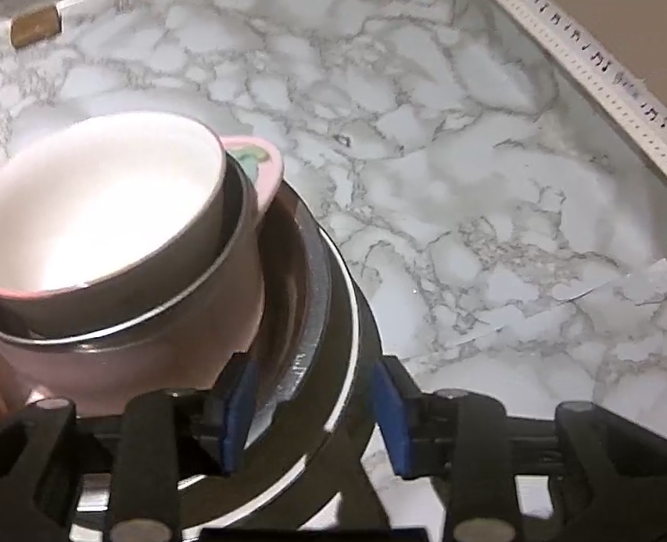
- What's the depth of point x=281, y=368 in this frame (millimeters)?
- 213 mm
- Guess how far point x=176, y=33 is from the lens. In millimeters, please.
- 467 mm
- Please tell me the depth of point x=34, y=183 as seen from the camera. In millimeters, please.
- 220 mm
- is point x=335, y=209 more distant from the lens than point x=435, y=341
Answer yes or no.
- yes
